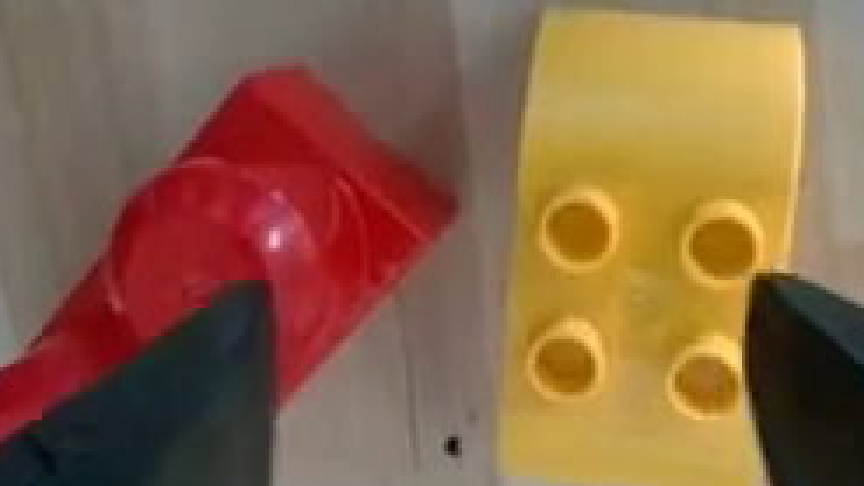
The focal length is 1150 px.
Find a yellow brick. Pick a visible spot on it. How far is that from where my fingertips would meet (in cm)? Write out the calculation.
Where the fingertips would meet: pixel (540, 343), depth ≈ 10.9 cm
Yellow brick: pixel (662, 134), depth ≈ 13.4 cm
Ahead = object depth - fingertip depth = 13.4 - 10.9 = 2.5 cm
Right of the fingertips ≈ 1.7 cm
Down from the fingertips ≈ -2.0 cm
Distance = √(ahead² + right² + down²) = √(2.5² + 1.7² + (-2.0)²) = 3.6 cm
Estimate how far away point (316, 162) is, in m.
0.139
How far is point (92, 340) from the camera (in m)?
0.138
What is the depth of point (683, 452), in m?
0.141
